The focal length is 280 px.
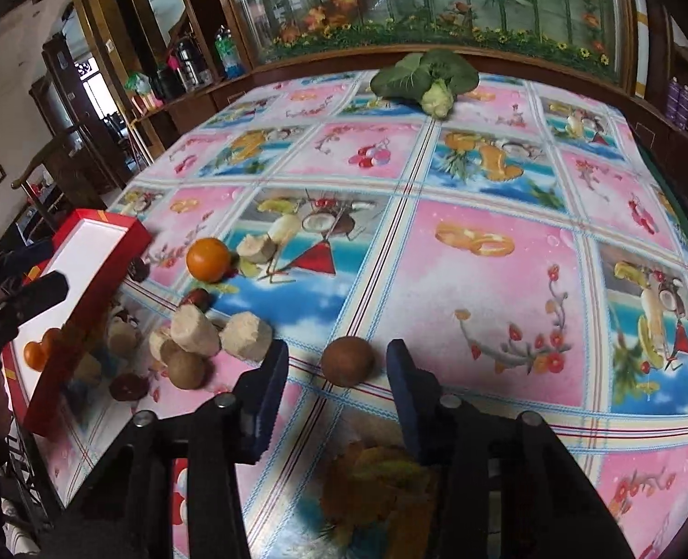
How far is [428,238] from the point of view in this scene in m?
0.18

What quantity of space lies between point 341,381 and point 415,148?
0.735 ft

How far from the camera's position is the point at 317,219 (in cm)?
20.7

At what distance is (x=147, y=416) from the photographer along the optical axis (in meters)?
0.06

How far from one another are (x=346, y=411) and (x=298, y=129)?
33.9cm

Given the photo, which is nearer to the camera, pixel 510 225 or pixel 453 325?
pixel 453 325

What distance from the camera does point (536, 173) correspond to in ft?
0.66

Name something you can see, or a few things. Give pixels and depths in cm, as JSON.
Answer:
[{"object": "brown round fruit", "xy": [348, 360], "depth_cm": 12.1}, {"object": "fruit-print tablecloth", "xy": [500, 295], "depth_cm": 14.2}]

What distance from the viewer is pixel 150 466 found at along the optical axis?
4.5 centimetres

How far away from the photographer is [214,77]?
3.760 ft

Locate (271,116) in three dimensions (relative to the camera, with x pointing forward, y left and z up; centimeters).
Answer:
(39.3, 11.6, 26.3)

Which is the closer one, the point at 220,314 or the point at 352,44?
the point at 220,314

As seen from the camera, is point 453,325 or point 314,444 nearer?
point 314,444

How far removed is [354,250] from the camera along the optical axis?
0.596 feet

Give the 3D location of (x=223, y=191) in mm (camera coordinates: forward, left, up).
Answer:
(268, 126, 93)

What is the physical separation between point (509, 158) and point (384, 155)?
4.88 inches

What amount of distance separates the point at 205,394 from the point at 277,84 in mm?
618

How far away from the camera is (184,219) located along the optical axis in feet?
0.83
